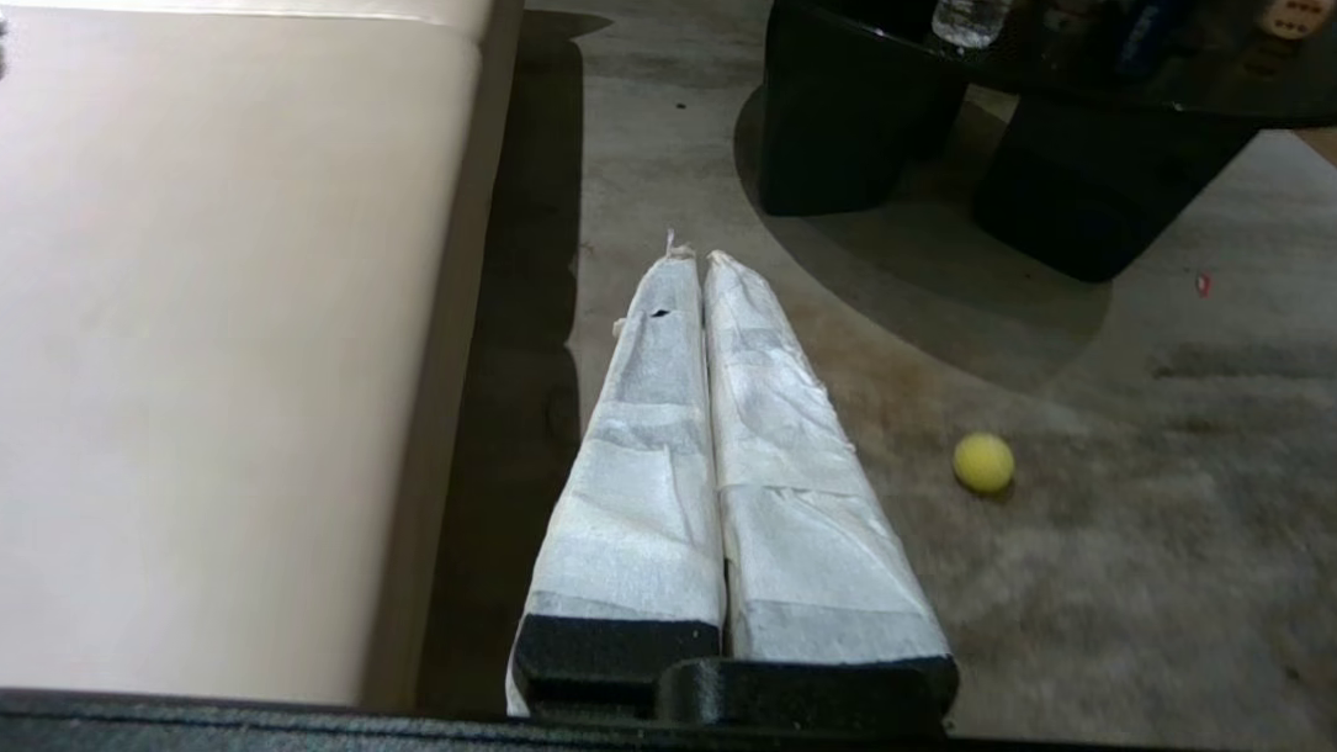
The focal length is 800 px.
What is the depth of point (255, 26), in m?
0.723
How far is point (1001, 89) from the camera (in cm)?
77.8
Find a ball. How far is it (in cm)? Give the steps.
Pixel: (983, 461)
Edge pixels: (983, 432), (983, 497)
Apparent size = 497 - 432 = 65 px
Real size ≈ 7.5 cm
Distance = focal length × real size / apparent size = 800 × 7.5 / 65 = 92.3 cm
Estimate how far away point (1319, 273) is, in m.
1.331
